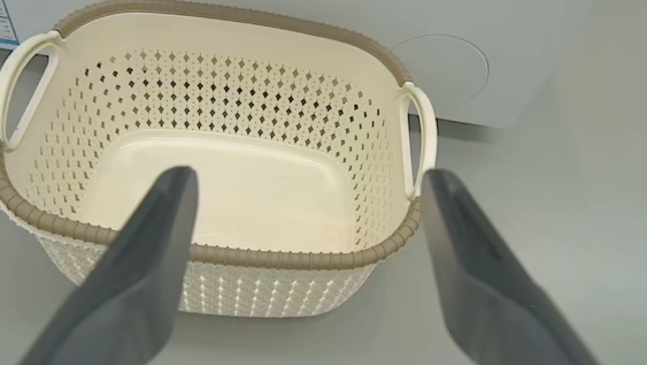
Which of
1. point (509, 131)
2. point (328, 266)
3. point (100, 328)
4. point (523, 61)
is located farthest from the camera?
point (509, 131)

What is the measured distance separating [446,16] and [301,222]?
22.8cm

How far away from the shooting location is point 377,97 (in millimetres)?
485

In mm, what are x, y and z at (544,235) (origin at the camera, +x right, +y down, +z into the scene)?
(222, 54, 578)

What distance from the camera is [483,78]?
54.8cm

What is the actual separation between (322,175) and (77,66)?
0.808 ft

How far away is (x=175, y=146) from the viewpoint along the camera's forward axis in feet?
1.807

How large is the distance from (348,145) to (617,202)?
1.035 ft

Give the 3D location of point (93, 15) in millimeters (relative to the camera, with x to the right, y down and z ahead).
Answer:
(-183, -131, 434)

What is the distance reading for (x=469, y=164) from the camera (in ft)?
2.009

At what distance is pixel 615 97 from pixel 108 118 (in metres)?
0.622

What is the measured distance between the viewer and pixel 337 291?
407mm

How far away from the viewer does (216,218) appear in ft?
1.698

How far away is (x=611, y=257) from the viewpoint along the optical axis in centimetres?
57.6

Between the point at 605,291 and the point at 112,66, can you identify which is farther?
the point at 605,291

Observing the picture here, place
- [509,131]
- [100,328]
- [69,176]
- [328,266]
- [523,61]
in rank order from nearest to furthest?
[100,328] → [328,266] → [69,176] → [523,61] → [509,131]

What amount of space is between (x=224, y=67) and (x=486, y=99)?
267 millimetres

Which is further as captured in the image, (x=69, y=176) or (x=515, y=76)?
(x=515, y=76)

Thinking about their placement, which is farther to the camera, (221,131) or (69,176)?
(221,131)

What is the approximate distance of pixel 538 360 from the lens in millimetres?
68

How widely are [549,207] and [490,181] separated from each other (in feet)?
0.220

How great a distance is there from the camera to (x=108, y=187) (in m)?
0.506

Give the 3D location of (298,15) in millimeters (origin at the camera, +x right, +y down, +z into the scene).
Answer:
(-23, -148, 495)
